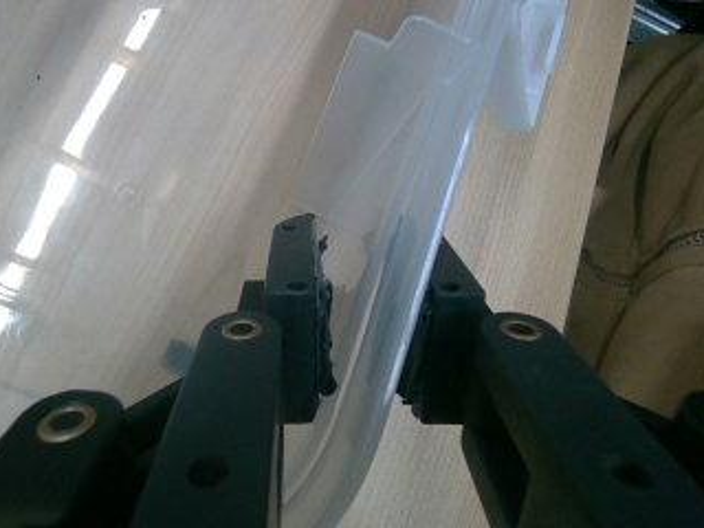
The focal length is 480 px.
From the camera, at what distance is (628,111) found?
267 mm

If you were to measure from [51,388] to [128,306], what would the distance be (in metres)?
0.033

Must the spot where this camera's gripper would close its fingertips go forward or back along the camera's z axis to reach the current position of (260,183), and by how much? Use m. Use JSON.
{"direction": "forward", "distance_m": 0.065}

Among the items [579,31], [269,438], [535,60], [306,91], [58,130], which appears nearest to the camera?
[269,438]

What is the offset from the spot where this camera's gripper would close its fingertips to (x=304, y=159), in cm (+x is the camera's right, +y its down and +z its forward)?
(-1.5, -3.4, 7.0)

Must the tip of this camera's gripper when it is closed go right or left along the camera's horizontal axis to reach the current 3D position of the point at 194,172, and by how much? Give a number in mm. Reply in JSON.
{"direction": "left", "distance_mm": 53}

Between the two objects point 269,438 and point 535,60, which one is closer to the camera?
point 269,438

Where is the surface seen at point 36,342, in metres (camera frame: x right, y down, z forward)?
(-0.100, 0.025, 0.143)

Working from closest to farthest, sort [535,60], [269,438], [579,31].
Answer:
1. [269,438]
2. [535,60]
3. [579,31]

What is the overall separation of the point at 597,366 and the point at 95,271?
0.633ft

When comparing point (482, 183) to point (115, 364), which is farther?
point (482, 183)

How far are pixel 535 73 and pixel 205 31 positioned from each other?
122 mm

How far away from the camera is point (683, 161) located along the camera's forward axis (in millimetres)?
216

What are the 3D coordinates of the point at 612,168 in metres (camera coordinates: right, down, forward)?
(0.131, -0.048, 0.249)

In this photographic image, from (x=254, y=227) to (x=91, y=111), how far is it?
0.071 meters

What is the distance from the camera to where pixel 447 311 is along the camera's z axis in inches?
2.79

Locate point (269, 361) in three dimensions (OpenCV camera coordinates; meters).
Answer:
(-0.011, 0.013, 0.064)

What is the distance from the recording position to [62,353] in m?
0.144

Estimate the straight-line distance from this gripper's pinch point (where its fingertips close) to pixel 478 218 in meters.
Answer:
0.102

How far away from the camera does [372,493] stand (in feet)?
0.525

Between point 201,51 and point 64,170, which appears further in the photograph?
point 201,51

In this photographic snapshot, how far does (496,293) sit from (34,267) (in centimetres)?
16.4

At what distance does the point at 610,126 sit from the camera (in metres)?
0.262

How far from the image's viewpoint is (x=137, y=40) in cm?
17.2

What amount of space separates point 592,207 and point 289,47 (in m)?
0.162

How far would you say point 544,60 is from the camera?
0.461ft

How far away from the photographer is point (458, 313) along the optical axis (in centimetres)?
7.1
